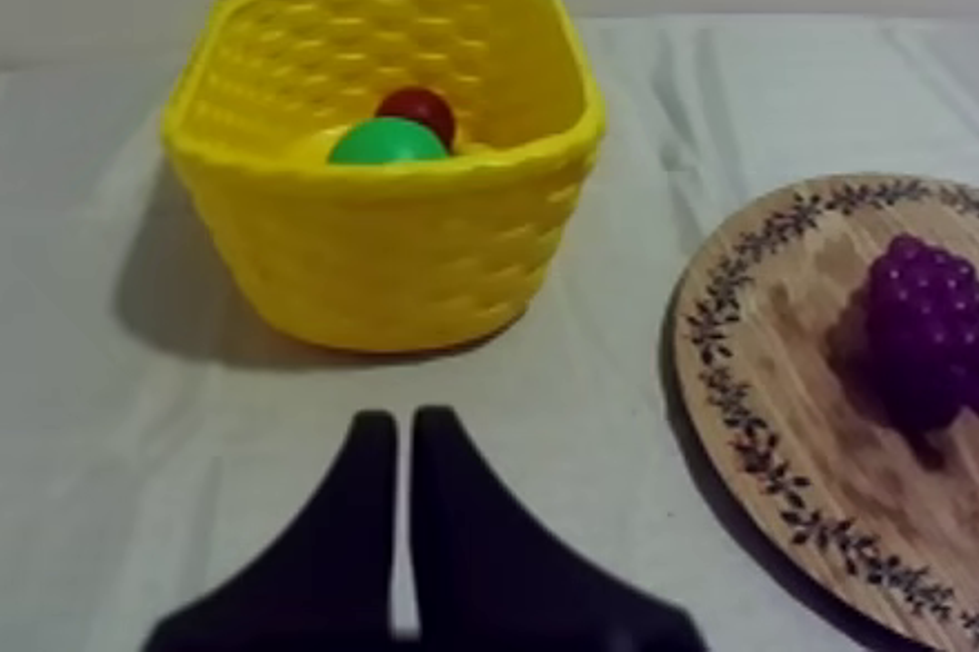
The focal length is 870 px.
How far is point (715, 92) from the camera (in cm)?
55.6
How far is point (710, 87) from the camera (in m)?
0.560
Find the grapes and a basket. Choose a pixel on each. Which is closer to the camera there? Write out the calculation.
Grapes: pixel (933, 332), depth ≈ 30.0 cm
Basket: pixel (381, 239), depth ≈ 35.4 cm
Compare the depths: 30.0 < 35.4
Answer: grapes
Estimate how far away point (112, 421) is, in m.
0.381
